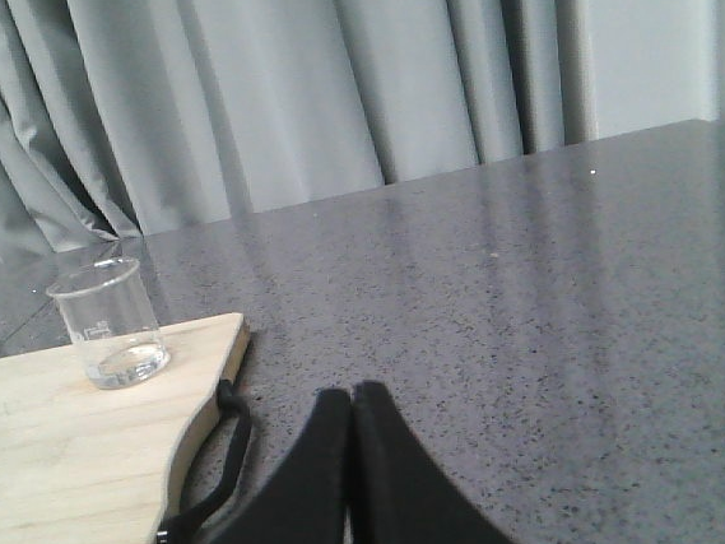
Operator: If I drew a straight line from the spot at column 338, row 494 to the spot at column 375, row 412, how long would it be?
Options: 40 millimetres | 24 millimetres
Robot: 24 millimetres
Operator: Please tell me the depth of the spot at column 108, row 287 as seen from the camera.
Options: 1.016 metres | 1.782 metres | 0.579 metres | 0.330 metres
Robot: 0.330 metres
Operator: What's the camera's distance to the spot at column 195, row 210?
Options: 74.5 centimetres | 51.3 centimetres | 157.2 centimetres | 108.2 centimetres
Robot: 74.5 centimetres
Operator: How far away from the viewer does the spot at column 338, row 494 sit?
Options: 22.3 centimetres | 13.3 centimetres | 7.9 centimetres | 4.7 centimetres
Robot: 7.9 centimetres
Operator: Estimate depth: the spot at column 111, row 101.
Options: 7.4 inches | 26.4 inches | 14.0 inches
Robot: 26.4 inches
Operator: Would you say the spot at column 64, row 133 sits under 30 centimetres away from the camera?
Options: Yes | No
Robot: No
